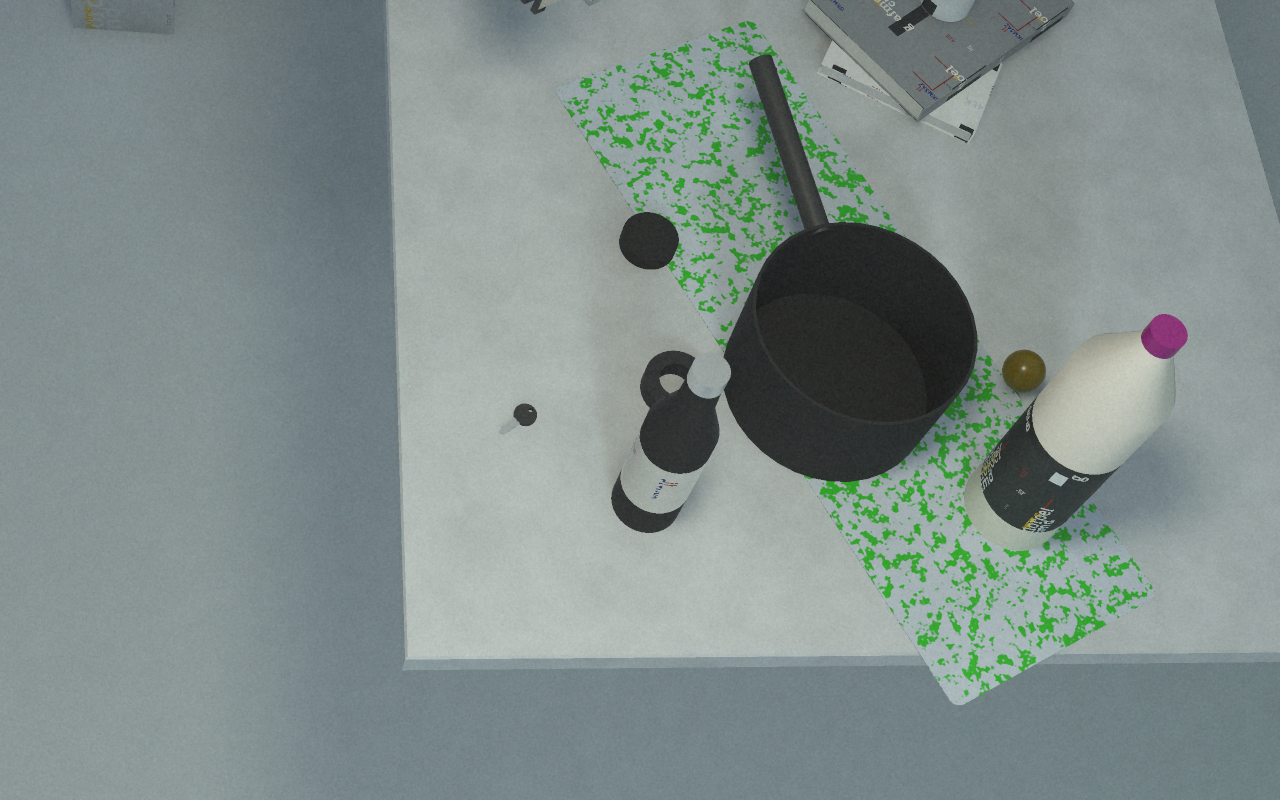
> which of the bottle seen at (671, 449) and the cap seen at (648, 240) does the camera see from farther away
The cap
> More than 0.7 metres between the camera and the key seen at (520, 418)?
Yes
> Between the book seen at (930, 45) and the bottle seen at (671, 449), how far is it, in metres?
0.62 metres
> With the book seen at (930, 45) as zero, what's the depth of the spot at pixel (190, 481), in metres?
0.62 metres
> is the spot at pixel (635, 518) nearer to camera compared to the spot at pixel (1177, 29)
Yes
> depth of the spot at pixel (789, 112)
Report lengths in metres.
1.64 metres
> Which of the spot at pixel (149, 795) and the spot at pixel (607, 153) is at the front, depth-wise?
The spot at pixel (607, 153)
> If you measured straight from the spot at pixel (1109, 400) to the key seen at (520, 418) with a ruler, what would you get, in metres?
0.49 metres
